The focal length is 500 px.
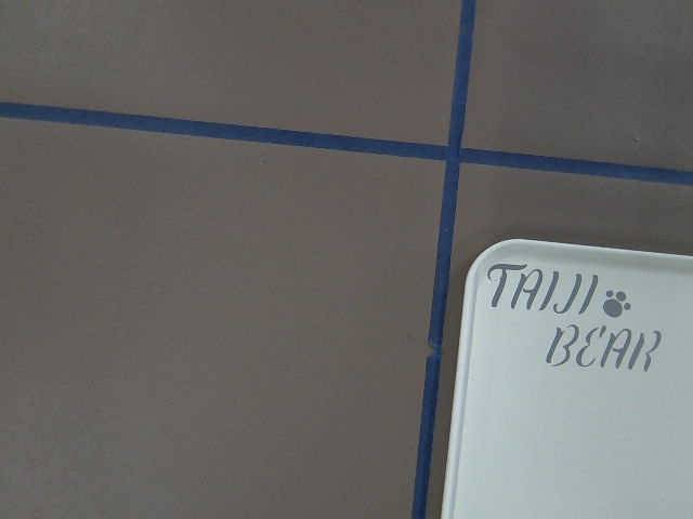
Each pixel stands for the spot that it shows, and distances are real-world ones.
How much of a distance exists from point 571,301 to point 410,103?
0.177 meters

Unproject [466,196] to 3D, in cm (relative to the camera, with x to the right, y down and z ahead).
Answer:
(8.2, -4.6, 34.8)

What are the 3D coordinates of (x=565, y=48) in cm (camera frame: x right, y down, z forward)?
(15.1, -14.8, 34.6)

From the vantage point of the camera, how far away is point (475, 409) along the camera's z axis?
1.157ft

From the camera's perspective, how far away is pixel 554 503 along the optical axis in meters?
0.357

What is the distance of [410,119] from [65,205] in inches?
9.44

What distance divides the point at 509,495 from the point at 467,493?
1.19 inches

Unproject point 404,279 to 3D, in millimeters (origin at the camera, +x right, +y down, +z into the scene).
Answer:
(40, 12, 349)

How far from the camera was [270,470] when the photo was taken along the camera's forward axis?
1.153ft

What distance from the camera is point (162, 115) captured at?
33.7cm

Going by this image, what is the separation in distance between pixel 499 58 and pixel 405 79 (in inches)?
2.62

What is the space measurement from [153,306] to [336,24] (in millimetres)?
228

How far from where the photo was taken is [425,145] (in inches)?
13.59

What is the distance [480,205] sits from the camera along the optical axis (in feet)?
1.145

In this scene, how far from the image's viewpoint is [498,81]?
34.5cm

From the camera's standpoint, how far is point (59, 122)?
1.096ft

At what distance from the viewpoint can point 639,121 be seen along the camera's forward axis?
0.351 m

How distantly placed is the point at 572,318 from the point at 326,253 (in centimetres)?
17.8
